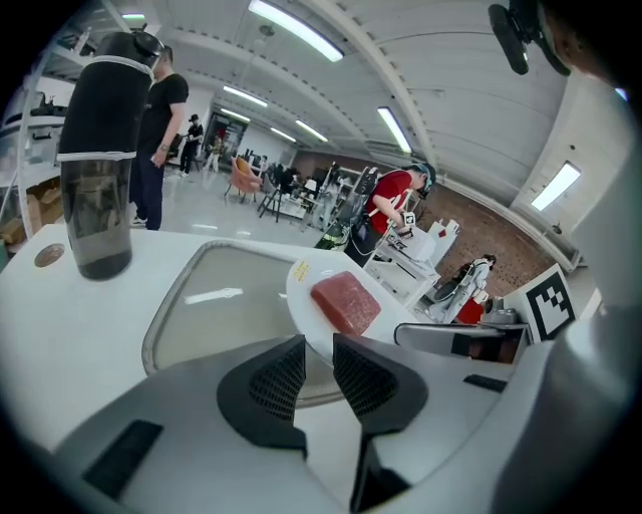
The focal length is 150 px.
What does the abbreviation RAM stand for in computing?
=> Random access memory
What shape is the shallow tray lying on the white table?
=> It is a rectangle with rounded corners.
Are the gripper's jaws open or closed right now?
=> The gripper is open, with a gap between its jaws.
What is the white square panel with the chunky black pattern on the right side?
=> A printed marker board
distance camera the surface at <362, 325>
Round it. Spell it out.
=> Thirteen centimetres
Does the surface at <282, 152> fall at a range of less than 300 centimetres from the camera?
=> Nope
